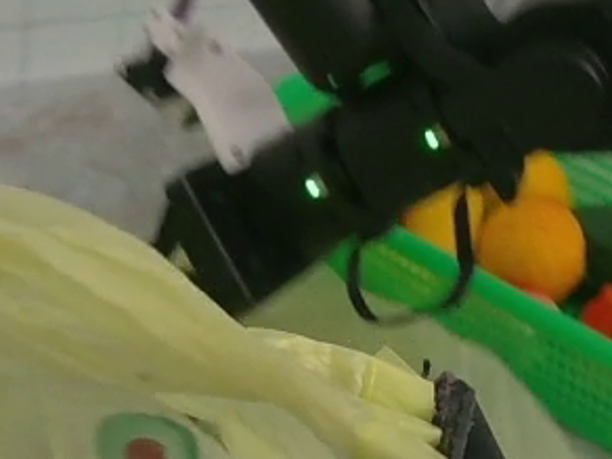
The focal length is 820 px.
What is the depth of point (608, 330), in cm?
50.8
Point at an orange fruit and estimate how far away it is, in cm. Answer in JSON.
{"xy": [533, 246], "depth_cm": 53.3}
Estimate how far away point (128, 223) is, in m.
0.539
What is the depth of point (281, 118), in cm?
38.0
